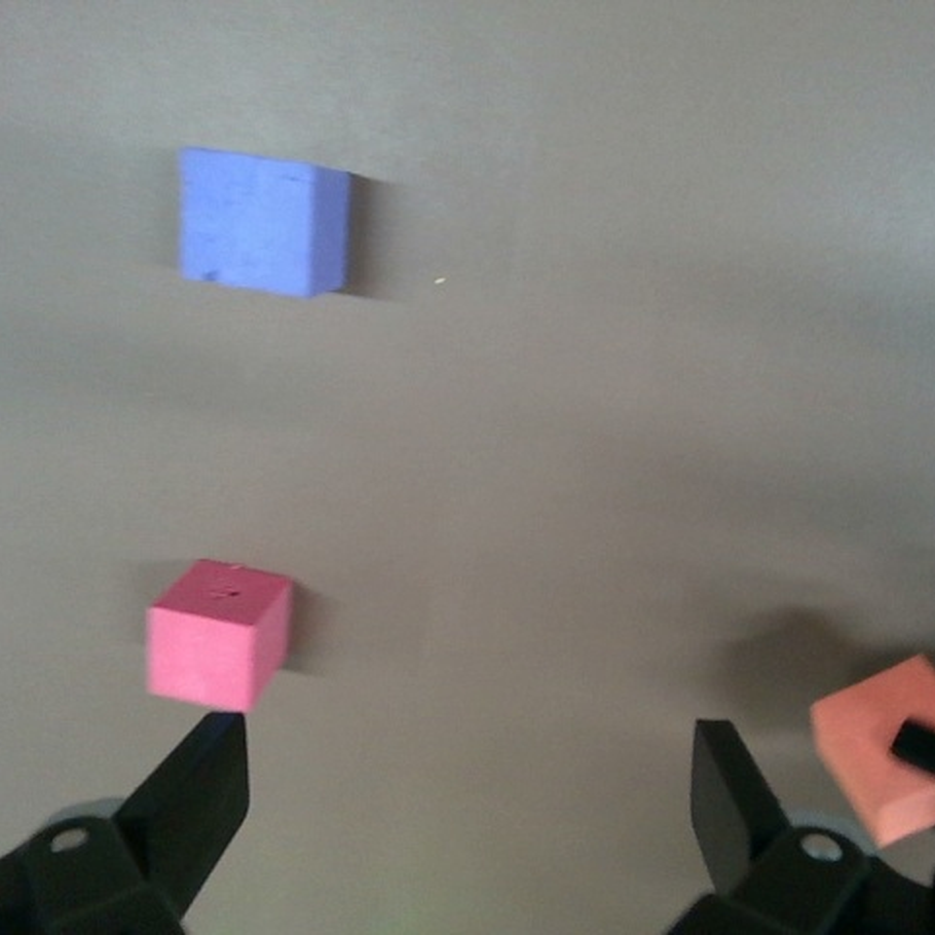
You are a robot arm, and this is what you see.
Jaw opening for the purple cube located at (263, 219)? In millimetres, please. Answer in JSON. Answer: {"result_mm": 58}
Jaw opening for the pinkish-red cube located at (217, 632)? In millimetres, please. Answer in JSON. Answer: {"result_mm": 86}
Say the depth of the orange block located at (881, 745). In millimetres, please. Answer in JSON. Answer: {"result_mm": 379}
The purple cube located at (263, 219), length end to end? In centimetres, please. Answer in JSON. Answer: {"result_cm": 8.3}
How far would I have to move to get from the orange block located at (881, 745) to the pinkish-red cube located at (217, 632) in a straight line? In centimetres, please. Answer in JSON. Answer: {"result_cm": 35.7}
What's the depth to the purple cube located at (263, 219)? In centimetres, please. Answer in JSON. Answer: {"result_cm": 34.2}
